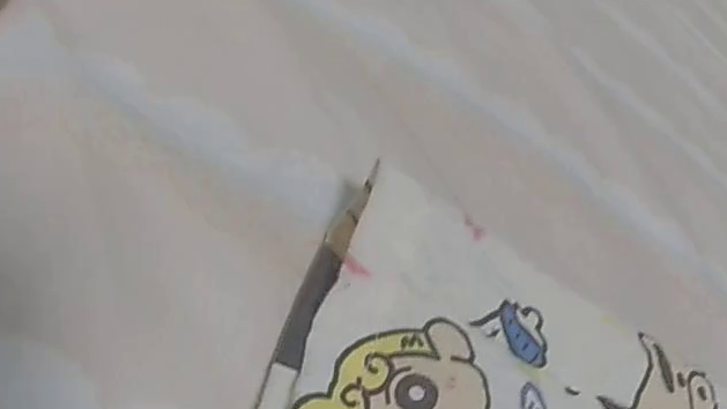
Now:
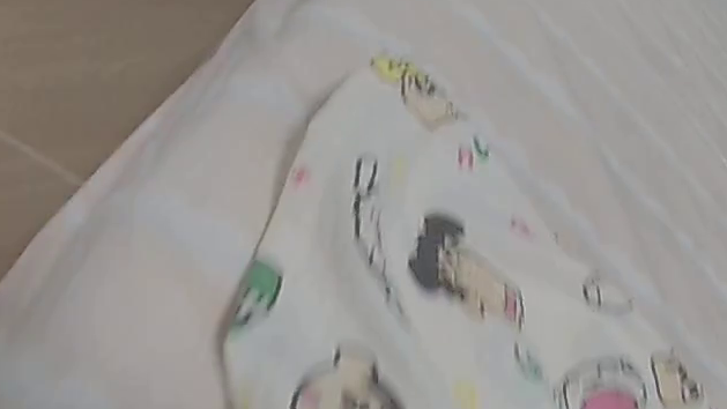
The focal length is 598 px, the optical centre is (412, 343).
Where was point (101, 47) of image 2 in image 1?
out of view
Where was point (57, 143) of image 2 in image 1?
out of view
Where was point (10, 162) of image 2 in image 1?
out of view
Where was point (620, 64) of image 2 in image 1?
out of view
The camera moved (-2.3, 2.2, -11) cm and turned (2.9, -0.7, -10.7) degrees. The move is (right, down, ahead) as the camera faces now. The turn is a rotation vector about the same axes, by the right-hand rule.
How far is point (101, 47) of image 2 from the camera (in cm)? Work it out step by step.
Match in image 1: out of view, so can't triangulate
Estimated depth ~ 63.9 cm
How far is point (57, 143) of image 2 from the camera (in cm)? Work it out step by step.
Match in image 1: out of view, so can't triangulate
Estimated depth ~ 57.9 cm
